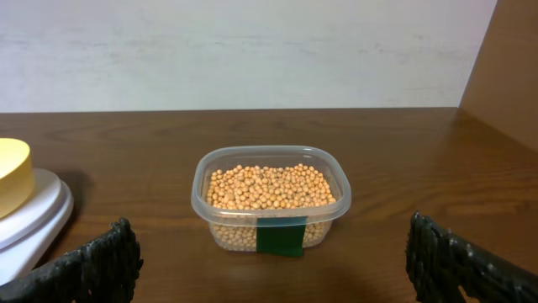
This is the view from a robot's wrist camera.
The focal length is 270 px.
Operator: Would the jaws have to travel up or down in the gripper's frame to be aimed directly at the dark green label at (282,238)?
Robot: You'd move down.
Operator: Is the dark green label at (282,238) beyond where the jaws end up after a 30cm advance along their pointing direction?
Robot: no
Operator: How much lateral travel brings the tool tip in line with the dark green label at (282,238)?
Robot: Close to 0.015m right.
